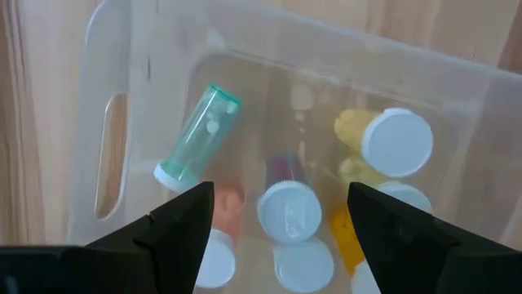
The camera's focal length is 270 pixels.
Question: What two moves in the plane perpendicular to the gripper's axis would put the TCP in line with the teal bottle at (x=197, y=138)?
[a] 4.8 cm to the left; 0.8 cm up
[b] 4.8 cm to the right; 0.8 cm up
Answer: [a] 4.8 cm to the left; 0.8 cm up

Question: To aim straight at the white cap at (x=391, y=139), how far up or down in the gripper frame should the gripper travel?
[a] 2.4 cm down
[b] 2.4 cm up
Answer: [b] 2.4 cm up

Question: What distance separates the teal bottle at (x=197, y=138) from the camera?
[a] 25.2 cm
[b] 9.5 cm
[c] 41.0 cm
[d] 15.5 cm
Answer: [d] 15.5 cm

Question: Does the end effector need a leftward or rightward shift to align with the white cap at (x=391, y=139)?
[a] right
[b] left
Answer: [a] right

